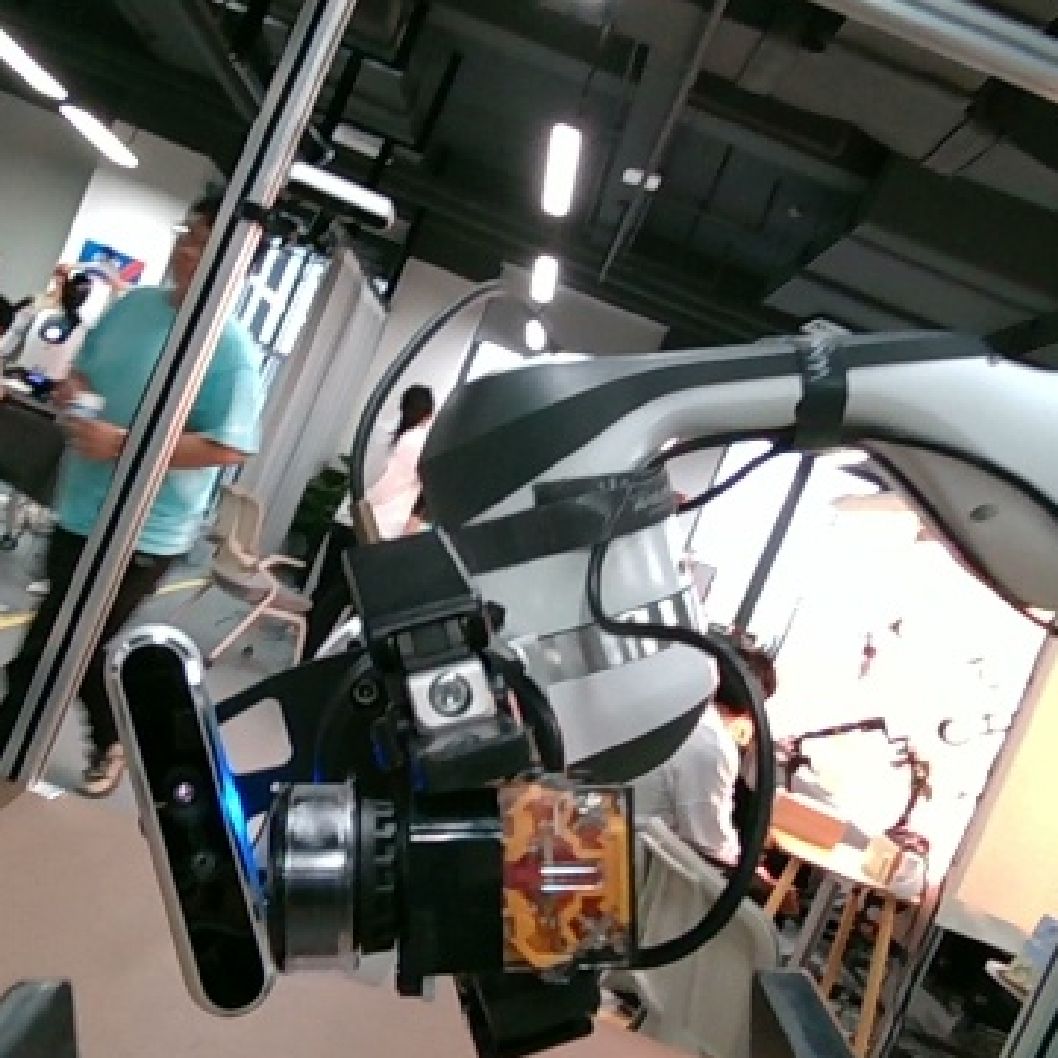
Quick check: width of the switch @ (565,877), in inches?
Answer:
1.5 inches
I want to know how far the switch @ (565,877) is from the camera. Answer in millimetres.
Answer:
330 millimetres
